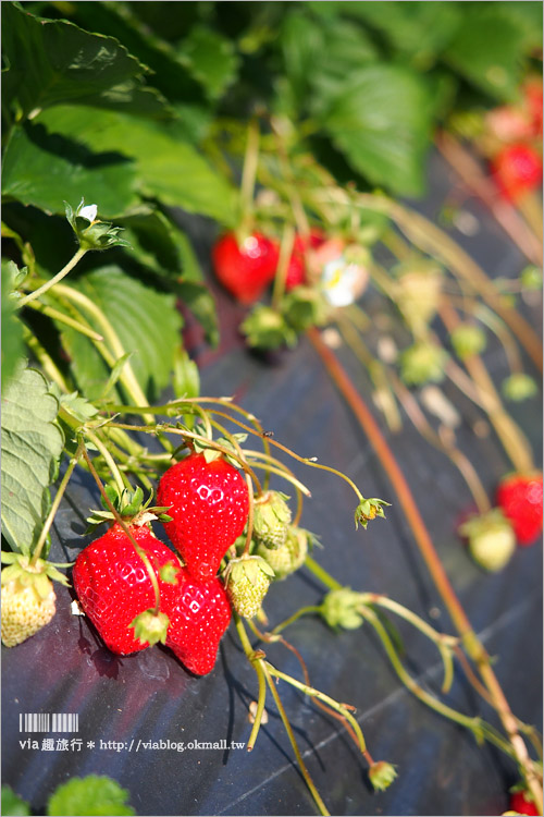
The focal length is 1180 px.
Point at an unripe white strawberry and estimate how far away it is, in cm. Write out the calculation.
Pixel: (271, 520)
Edges: (269, 547), (273, 491)
Apparent span = √((273 − 269)² + (547 − 491)²) = 56 px
Real span ≈ 1.7 cm
Depth = focal length × real span / apparent span = 1180 × 1.7 / 56 = 35.8 cm
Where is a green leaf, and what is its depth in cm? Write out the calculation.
Pixel: (151, 159)
Edges: (58, 107), (234, 207)
Apparent span = √((234 − 58)² + (207 − 107)²) = 202 px
Real span ≈ 7.9 cm
Depth = focal length × real span / apparent span = 1180 × 7.9 / 202 = 46.1 cm
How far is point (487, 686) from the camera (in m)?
0.486
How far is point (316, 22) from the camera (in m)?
0.619
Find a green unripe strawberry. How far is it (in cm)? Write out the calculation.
Pixel: (247, 584)
Edges: (245, 618), (250, 556)
Apparent span = √((250 − 245)² + (618 − 556)²) = 62 px
Real span ≈ 1.9 cm
Depth = focal length × real span / apparent span = 1180 × 1.9 / 62 = 36.2 cm
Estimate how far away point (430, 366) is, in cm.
57.6
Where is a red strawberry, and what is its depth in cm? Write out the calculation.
Pixel: (122, 584)
Edges: (112, 651), (130, 525)
Apparent span = √((130 − 112)² + (651 − 525)²) = 127 px
Real span ≈ 3.7 cm
Depth = focal length × real span / apparent span = 1180 × 3.7 / 127 = 34.4 cm
